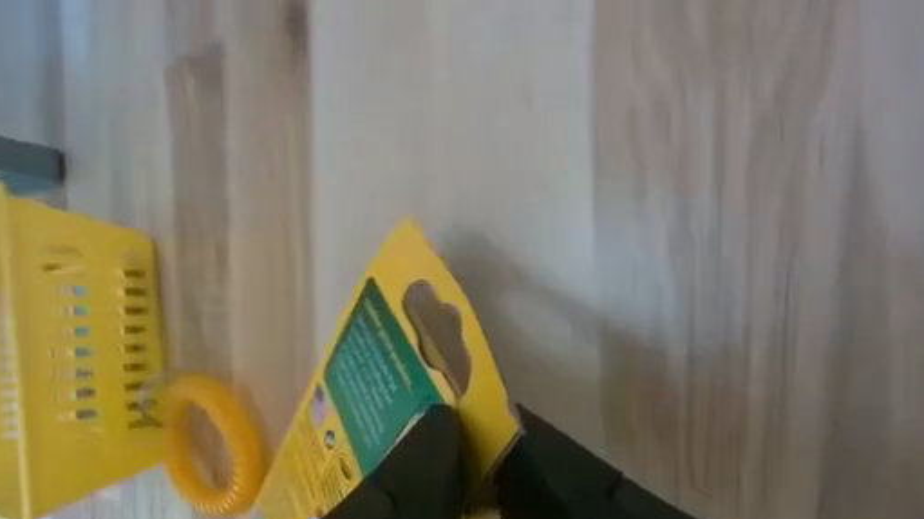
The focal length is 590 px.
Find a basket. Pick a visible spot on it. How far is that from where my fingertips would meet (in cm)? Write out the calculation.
Where the fingertips would meet: at (481, 430), depth ≈ 11.0 cm
Basket: at (22, 279), depth ≈ 18.4 cm
Forward = object depth − fingertip depth = 18.4 − 11.0 = 7.4 cm
Right of the fingertips ≈ -13.8 cm
Down from the fingertips ≈ -3.4 cm
Total distance = √(forward² + right² + down²) = √(7.4² + (-13.8)² + (-3.4)²) = 16.0 cm
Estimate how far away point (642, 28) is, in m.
0.116
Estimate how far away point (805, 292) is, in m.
0.102
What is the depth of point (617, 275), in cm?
12.2
